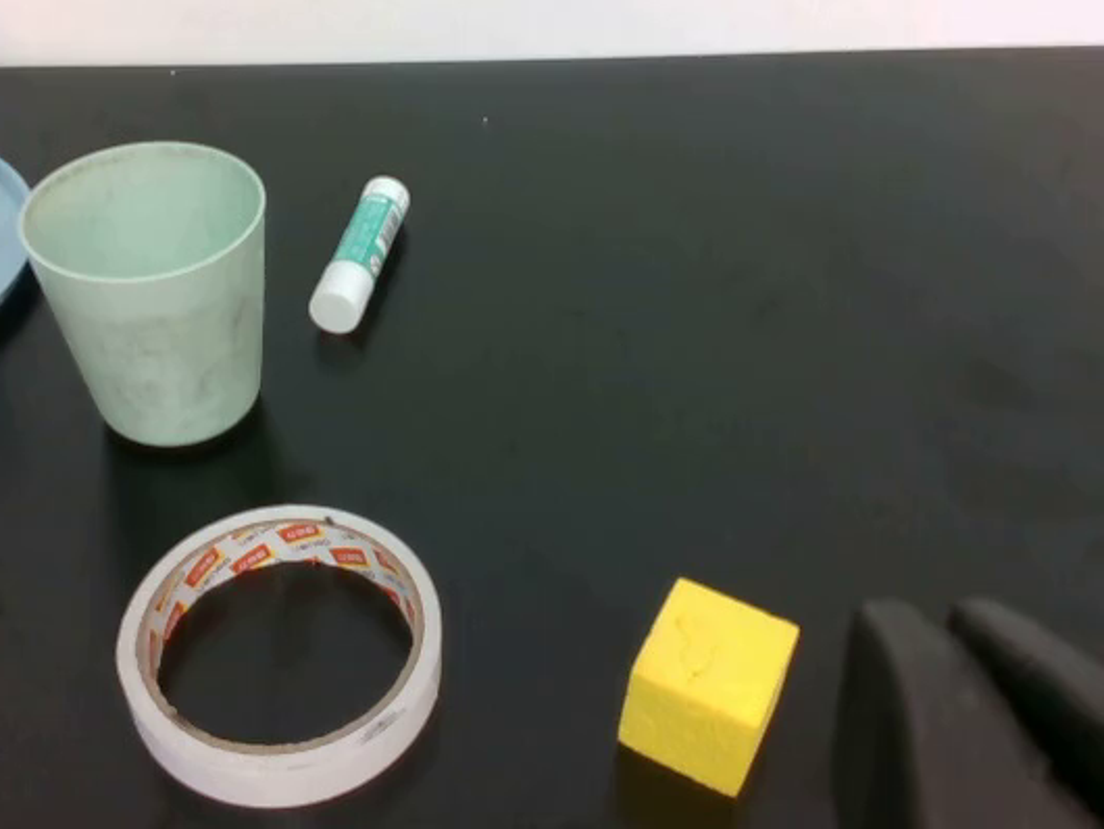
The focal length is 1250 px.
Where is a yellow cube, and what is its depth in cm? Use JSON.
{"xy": [709, 684], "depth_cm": 33.5}
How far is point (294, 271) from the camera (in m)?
0.53
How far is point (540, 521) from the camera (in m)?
0.42
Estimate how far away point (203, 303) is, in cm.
40.9
